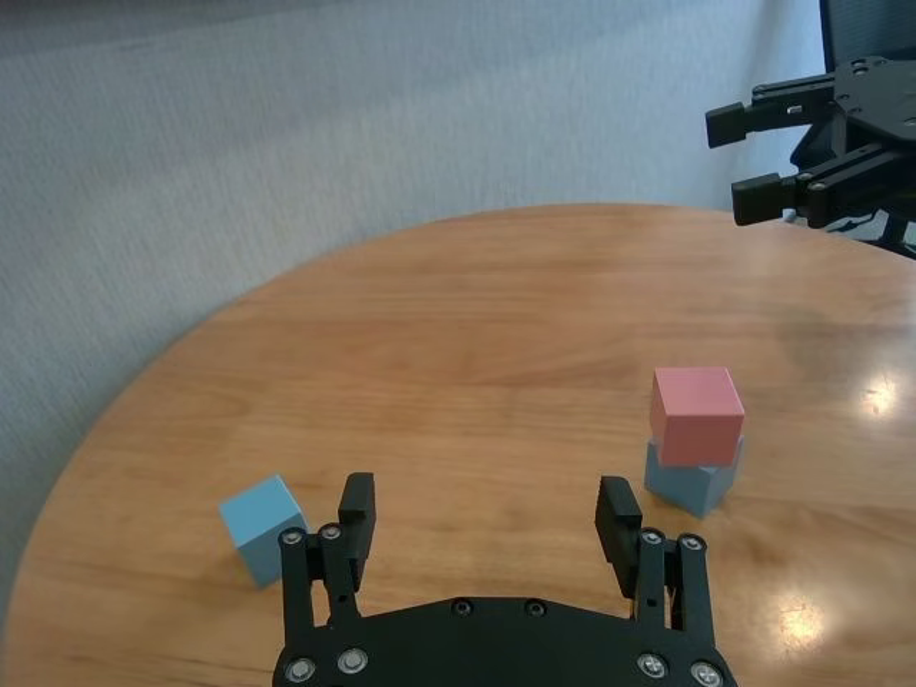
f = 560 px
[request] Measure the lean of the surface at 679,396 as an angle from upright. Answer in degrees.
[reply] Approximately 88°.
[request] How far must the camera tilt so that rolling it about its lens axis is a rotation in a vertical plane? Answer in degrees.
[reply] Approximately 33°.
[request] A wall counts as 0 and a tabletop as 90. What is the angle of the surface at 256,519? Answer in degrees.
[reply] Approximately 89°.
